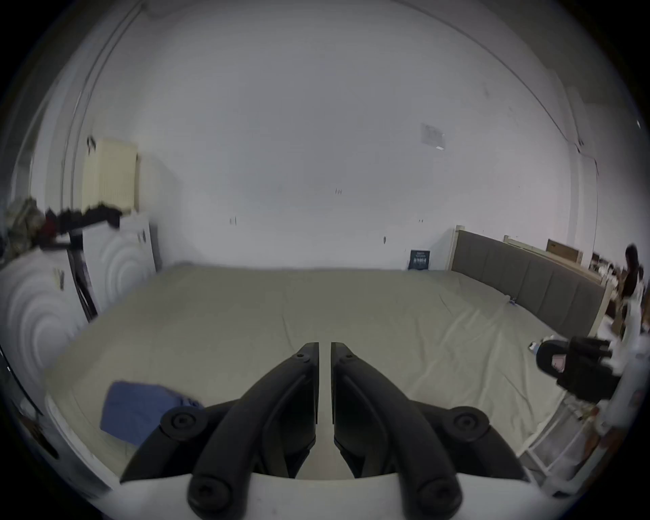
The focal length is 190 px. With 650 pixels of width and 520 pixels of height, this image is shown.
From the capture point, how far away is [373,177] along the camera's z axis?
1.114m

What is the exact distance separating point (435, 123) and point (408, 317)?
139.2 centimetres

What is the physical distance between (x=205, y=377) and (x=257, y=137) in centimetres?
124.5

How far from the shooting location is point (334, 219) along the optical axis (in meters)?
1.158

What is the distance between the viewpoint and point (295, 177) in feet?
3.543

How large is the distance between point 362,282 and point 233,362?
789mm

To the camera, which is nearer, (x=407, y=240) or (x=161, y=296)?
(x=161, y=296)

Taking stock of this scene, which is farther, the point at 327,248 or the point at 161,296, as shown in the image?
the point at 327,248

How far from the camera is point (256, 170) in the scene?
1.047 metres

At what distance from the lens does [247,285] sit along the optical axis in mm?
983

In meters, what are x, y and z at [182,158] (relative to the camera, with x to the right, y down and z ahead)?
(-0.977, -0.702, 0.964)

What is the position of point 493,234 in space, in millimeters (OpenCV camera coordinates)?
(1528, -241, 1299)

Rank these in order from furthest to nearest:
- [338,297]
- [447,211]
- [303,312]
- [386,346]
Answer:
[447,211], [338,297], [303,312], [386,346]

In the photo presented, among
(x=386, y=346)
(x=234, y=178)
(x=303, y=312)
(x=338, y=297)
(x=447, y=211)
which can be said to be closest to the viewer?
(x=386, y=346)

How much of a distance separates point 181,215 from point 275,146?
780 mm

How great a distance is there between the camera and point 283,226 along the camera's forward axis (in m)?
1.144

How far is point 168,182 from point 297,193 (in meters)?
0.957

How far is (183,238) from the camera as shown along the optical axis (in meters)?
1.095

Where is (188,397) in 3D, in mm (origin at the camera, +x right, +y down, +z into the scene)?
(-324, 325, 303)

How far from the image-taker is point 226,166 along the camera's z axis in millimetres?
1019

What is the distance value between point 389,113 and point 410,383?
146.9 centimetres

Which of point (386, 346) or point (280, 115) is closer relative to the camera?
point (386, 346)

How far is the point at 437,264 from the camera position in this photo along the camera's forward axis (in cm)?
129.4
